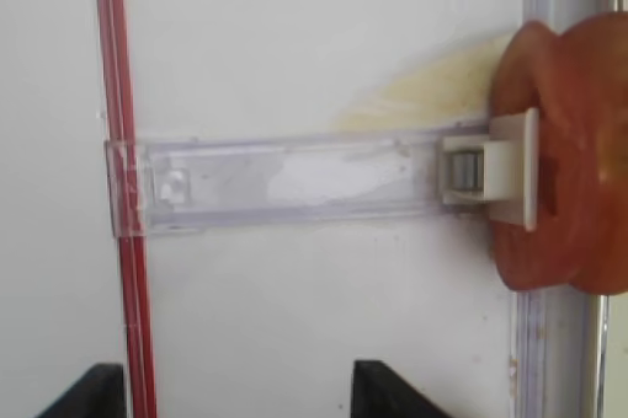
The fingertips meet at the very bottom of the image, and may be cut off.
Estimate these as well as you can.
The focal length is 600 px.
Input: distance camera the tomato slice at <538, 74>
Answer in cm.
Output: I'd say 19.6 cm.
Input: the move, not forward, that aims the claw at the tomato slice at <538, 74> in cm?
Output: It needs 9.7 cm right and 5.6 cm up.
